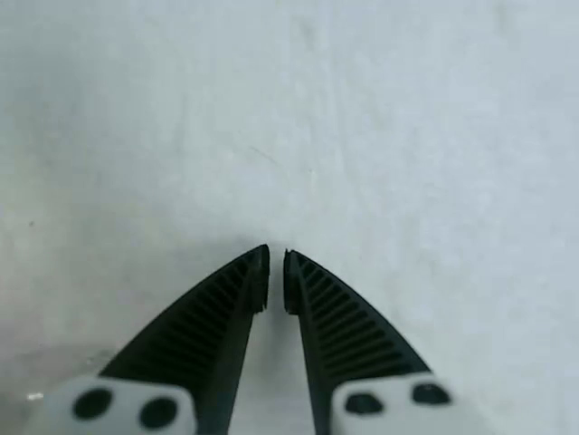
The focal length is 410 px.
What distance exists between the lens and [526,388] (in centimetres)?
12.0

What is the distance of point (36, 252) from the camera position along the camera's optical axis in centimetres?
12.8

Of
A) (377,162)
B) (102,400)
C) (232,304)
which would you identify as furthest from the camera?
(377,162)

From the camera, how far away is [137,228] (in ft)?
0.417

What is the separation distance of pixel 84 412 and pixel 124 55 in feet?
0.344

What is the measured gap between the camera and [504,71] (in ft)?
0.404

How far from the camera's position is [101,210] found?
12.8 cm

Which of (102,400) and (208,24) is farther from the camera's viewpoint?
(208,24)

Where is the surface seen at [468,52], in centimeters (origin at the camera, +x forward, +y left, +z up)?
(12.4, -5.1, 5.0)

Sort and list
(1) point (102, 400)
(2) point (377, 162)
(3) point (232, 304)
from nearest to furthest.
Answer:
(1) point (102, 400) → (3) point (232, 304) → (2) point (377, 162)

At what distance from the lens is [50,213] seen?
0.129m

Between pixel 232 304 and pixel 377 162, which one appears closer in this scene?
pixel 232 304

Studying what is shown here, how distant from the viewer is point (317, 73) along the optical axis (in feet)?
0.414

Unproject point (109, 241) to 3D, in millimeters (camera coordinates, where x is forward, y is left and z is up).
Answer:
(127, 59, -7)

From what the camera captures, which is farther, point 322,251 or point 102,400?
point 322,251

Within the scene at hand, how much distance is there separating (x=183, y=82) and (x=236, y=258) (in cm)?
5.8

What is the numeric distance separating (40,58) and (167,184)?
5.9cm

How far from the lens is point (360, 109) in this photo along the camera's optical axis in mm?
125

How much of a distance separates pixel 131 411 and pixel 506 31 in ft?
0.454

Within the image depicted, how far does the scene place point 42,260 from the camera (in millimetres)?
128

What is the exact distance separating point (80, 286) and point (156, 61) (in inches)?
2.92

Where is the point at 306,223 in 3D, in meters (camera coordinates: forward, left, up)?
(0.125, -0.002, -0.002)

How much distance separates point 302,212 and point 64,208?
7.5cm
